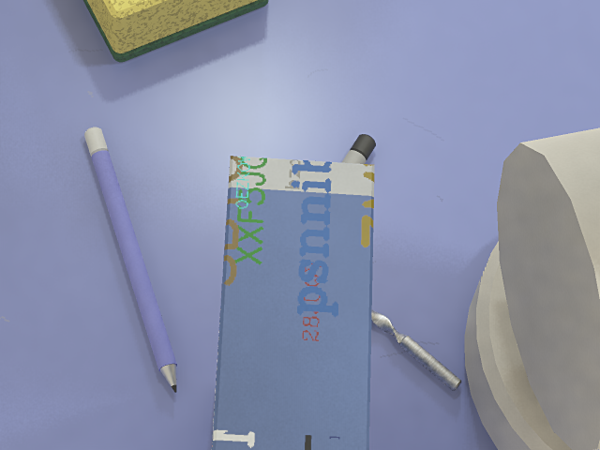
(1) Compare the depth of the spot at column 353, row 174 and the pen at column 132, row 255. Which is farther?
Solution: Looks like the pen at column 132, row 255.
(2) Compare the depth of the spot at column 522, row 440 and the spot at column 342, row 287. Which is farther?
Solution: Looks like the spot at column 522, row 440.
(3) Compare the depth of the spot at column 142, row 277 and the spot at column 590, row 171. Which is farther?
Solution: Looks like the spot at column 142, row 277.
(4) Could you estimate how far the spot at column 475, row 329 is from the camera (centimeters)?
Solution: It's roughly 60.2 centimetres from the lens.
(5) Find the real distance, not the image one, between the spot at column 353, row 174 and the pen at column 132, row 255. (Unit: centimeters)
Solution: Roughly 19.7 centimetres.
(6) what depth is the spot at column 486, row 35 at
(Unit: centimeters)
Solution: About 68.9 centimetres.
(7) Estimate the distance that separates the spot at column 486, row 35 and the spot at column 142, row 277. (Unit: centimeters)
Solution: 17.8 centimetres or so.
